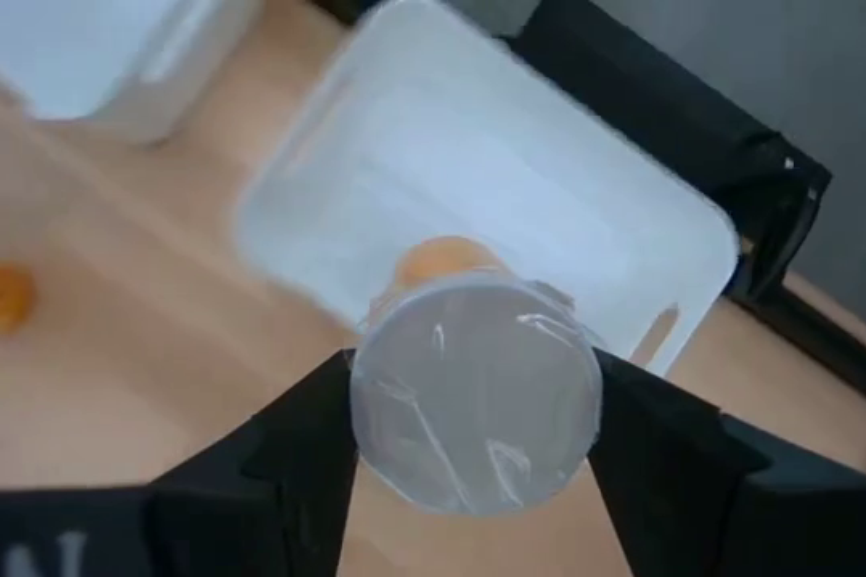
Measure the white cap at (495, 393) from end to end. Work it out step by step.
True size ~ 4.4 cm
Edges: (349, 393), (601, 393)
Size in the image = 601 - 349 = 252 px
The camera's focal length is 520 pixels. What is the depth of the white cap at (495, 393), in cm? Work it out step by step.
Depth = focal length * true size / size in the image = 520 * 4.4 / 252 = 9.1 cm
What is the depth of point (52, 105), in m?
0.214
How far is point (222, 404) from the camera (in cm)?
29.7
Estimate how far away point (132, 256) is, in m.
0.293
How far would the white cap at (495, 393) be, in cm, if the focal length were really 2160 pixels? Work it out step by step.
Depth = focal length * true size / size in the image = 2160 * 4.4 / 252 = 37.7 cm
